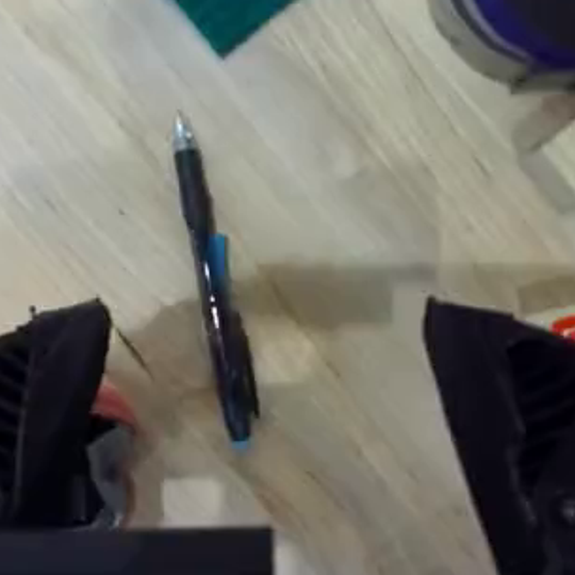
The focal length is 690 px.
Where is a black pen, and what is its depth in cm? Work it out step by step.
Location: (223, 321)
Endpoints: (182, 113), (248, 444)
Size in the image = sqrt((248 - 182)**2 + (444 - 113)**2) = 338 px
True size ~ 14.7 cm
Depth = focal length * true size / size in the image = 690 * 14.7 / 338 = 30.0 cm
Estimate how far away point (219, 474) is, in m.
0.302
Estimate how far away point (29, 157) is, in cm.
30.7
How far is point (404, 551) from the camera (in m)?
0.299
